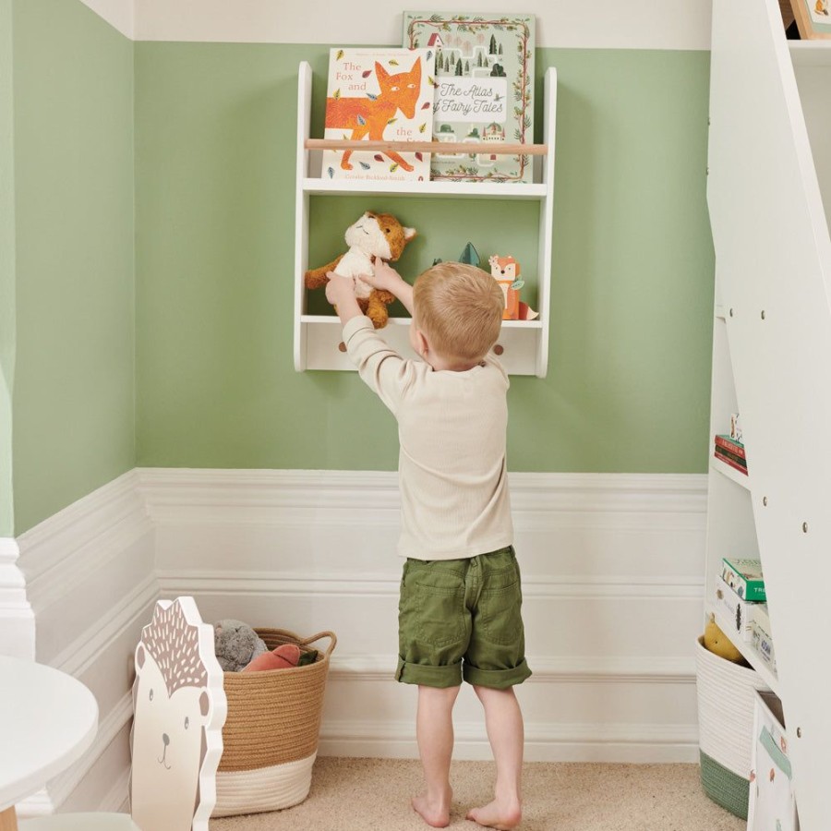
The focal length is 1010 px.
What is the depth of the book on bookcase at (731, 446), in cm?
227.9
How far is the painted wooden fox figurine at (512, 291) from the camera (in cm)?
231.1
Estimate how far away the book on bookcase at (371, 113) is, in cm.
231.1
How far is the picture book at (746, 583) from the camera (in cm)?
219.9
